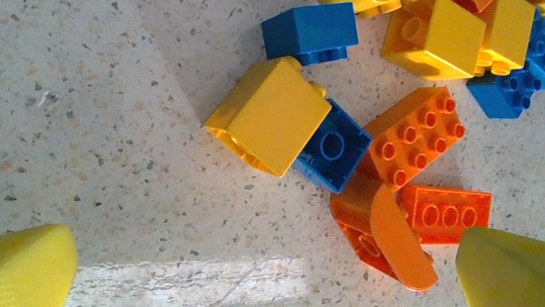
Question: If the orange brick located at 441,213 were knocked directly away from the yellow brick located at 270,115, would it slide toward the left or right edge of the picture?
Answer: right

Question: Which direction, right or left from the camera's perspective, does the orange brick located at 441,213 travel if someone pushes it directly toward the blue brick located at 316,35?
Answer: left

